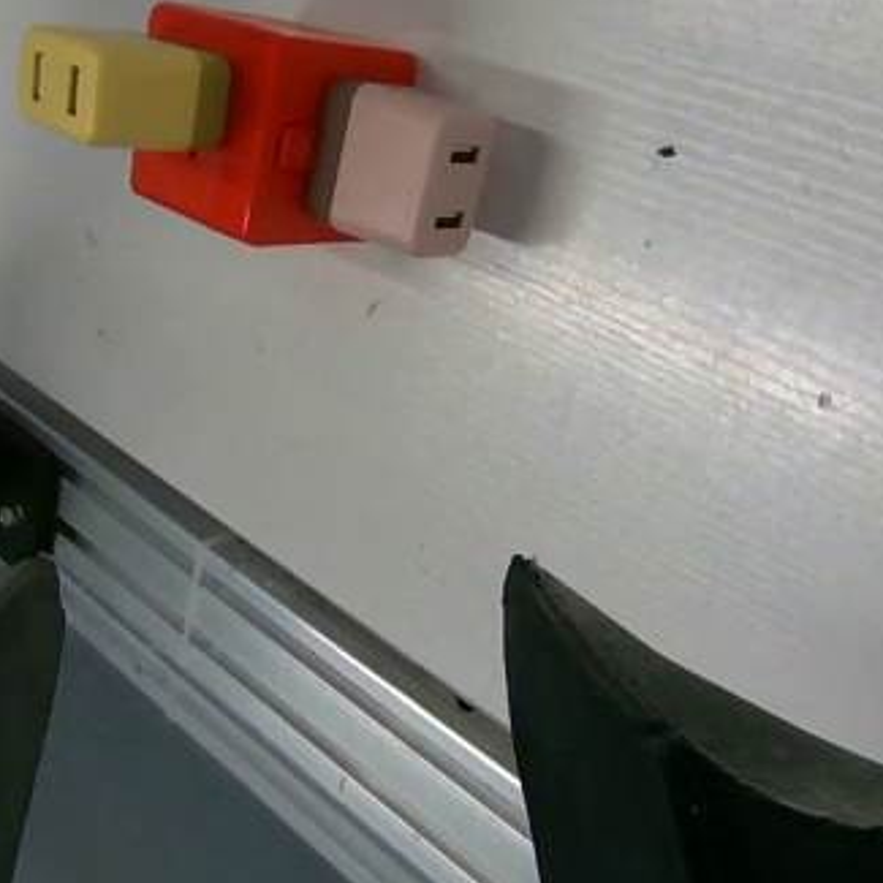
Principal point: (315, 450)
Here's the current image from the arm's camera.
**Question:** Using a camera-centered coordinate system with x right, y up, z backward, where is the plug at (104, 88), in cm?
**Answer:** (-5.3, 9.2, -27.0)

